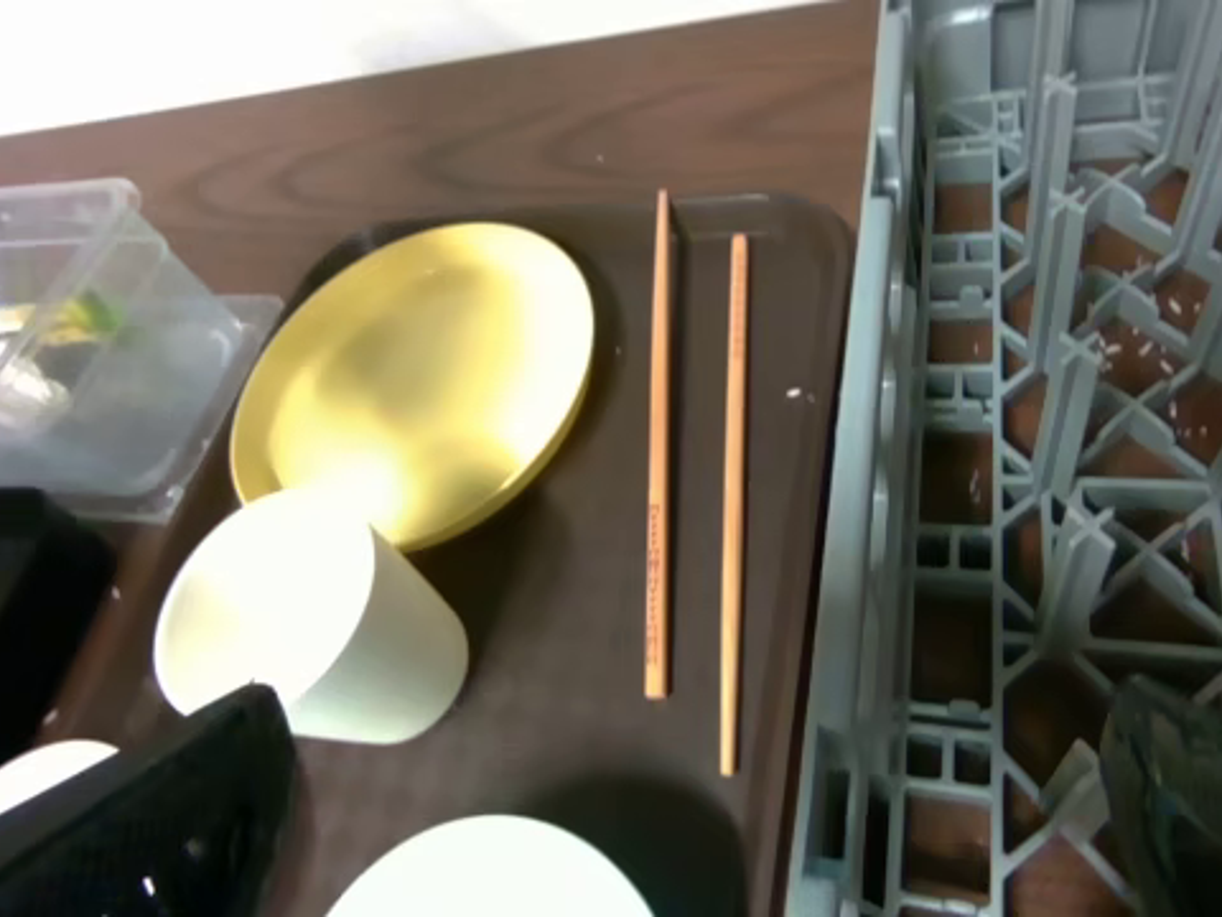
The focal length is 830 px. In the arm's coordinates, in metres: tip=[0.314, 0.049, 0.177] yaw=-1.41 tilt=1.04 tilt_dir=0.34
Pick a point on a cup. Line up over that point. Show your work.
Cup: at (306, 612)
Where the gripper would land: (805, 859)
Offset right in the image ≈ -0.153 m
Offset up in the image ≈ 0.075 m
Image right, in the arm's axes = (cos(yaw), sin(yaw)) = (cos(-1.41), sin(-1.41)) = (0.160, -0.987)
Image up, in the arm's axes = (-sin(yaw), cos(yaw)) = (0.987, 0.160)
Move = offset right × image right + offset up × image up = -0.153 × (0.160, -0.987) + 0.075 × (0.987, 0.160) = (0.050, 0.163) m
New position = tip + move = (0.314, 0.049) + (0.050, 0.163) = (0.364, 0.212) m
Distance to move = √(0.050² + 0.163²) = 0.170 m
Lined up to begin with (within 0.02 m)? 0.170 ≥ 0.02, so no
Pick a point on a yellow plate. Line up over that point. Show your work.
Yellow plate: at (418, 378)
Where the gripper would land: (805, 859)
Offset right in the image ≈ -0.188 m
Offset up in the image ≈ 0.228 m
Image right, in the arm's axes = (cos(yaw), sin(yaw)) = (cos(-1.41), sin(-1.41)) = (0.160, -0.987)
Image up, in the arm's axes = (-sin(yaw), cos(yaw)) = (0.987, 0.160)
Move = offset right × image right + offset up × image up = -0.188 × (0.160, -0.987) + 0.228 × (0.987, 0.160) = (0.195, 0.222) m
New position = tip + move = (0.314, 0.049) + (0.195, 0.222) = (0.509, 0.271) m
Distance to move = √(0.195² + 0.222²) = 0.295 m
Lined up to begin with (within 0.02 m)? 0.295 ≥ 0.02, so no
